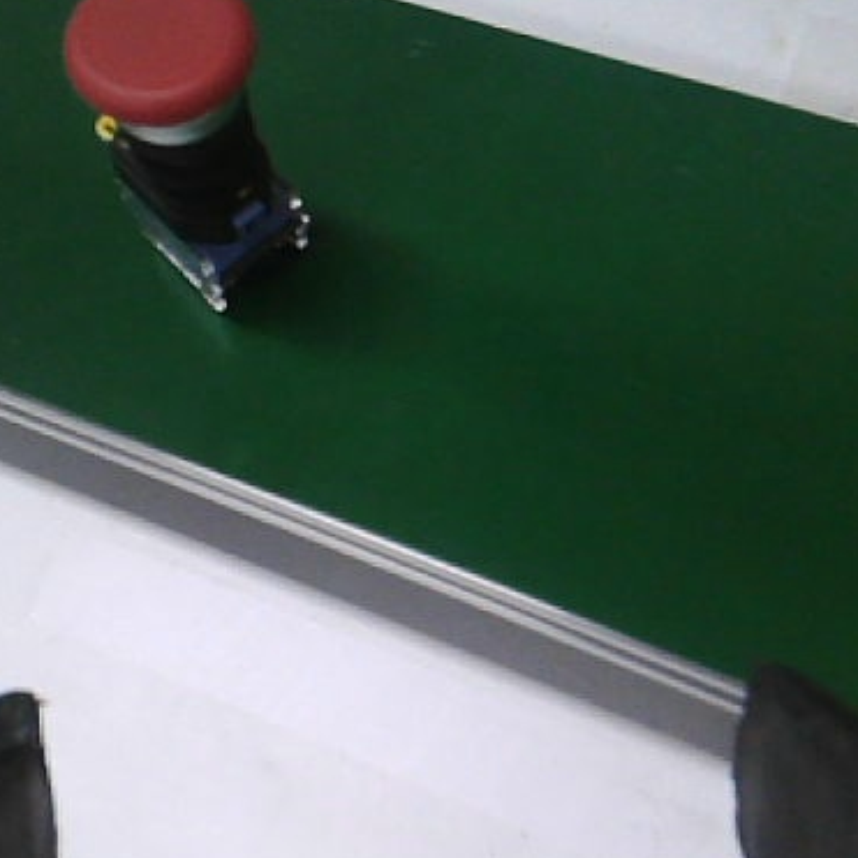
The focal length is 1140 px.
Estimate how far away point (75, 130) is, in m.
0.312
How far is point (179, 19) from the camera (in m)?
0.217
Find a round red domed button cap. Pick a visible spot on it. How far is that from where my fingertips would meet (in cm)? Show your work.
Where the fingertips would meet: pixel (412, 769), depth ≈ 11.7 cm
Round red domed button cap: pixel (163, 38), depth ≈ 21.5 cm
Forward = object depth - fingertip depth = 21.5 - 11.7 = 9.8 cm
Right of the fingertips ≈ -4.4 cm
Down from the fingertips ≈ -11.1 cm
Total distance = sqrt(forward^2 + right^2 + down^2) = sqrt(9.8^2 + (-4.4)^2 + (-11.1)^2) = 15.4 cm
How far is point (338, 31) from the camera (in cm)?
31.9
